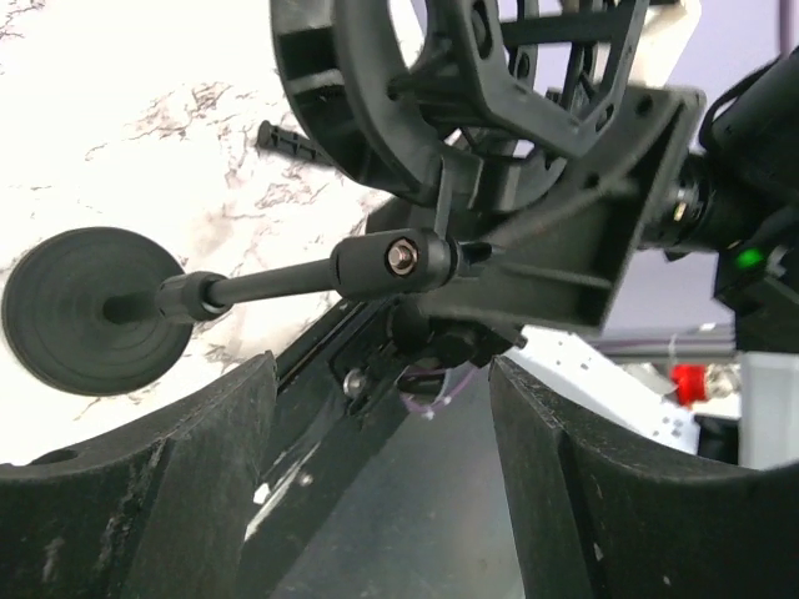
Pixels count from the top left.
**Question:** how far from the rod seen at (x=269, y=287) are the gripper tips right now
No need to be exact. Spell it out.
**Answer:** sixty-five millimetres

